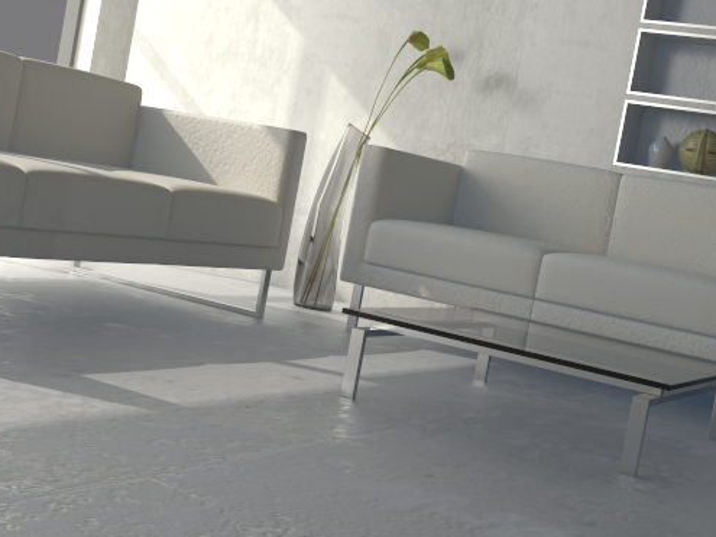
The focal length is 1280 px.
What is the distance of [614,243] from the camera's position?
4.27 m

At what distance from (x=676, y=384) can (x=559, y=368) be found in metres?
0.25

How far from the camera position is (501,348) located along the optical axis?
2.64 meters

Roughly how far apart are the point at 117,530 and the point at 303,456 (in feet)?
2.05

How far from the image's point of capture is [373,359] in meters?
3.50

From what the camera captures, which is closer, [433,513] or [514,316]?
[433,513]

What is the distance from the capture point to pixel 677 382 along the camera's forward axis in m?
2.54

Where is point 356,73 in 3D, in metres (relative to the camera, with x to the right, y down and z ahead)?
(-0.01, -0.76, 5.00)

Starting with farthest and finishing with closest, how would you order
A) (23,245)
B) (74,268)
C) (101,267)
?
(101,267)
(74,268)
(23,245)

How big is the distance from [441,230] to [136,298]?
950mm

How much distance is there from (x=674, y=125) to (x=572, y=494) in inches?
105

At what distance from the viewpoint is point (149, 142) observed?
4183 millimetres

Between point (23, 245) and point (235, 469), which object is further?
point (23, 245)

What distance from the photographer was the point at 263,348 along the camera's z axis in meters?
3.33

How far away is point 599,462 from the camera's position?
2.59 meters

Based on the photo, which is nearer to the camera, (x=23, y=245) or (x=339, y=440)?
(x=339, y=440)

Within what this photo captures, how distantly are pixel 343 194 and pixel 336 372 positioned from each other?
1449 millimetres

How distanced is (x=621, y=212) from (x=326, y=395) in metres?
1.81

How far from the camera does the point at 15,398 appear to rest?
2.17 metres

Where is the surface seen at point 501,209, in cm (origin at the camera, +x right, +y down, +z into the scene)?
(49, -21, 445)

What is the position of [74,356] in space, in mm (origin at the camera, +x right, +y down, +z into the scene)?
(-596, 185, 2686)

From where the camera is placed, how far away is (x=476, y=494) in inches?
82.8

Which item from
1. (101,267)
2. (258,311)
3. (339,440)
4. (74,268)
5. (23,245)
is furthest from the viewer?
(101,267)
